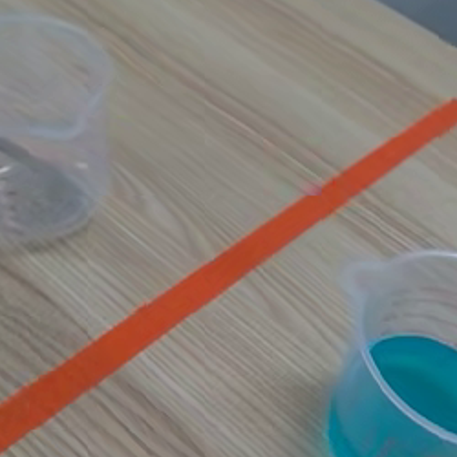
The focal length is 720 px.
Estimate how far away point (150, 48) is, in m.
0.52
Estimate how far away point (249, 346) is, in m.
0.37
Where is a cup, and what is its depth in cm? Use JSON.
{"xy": [26, 74], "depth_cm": 38.0}
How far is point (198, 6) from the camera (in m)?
0.56
